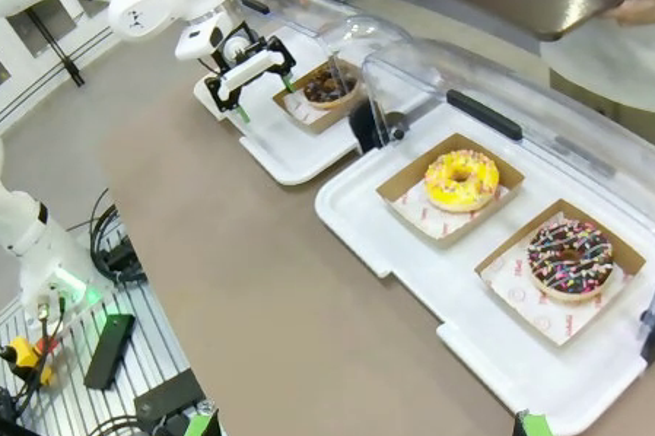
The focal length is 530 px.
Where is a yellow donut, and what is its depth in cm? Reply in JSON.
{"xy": [461, 181], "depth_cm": 64.6}
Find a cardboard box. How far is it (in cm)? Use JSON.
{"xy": [441, 225], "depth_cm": 62.8}
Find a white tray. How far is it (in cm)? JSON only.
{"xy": [571, 381], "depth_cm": 47.7}
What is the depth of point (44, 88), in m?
3.60
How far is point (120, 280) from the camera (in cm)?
99.0
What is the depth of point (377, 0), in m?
2.81
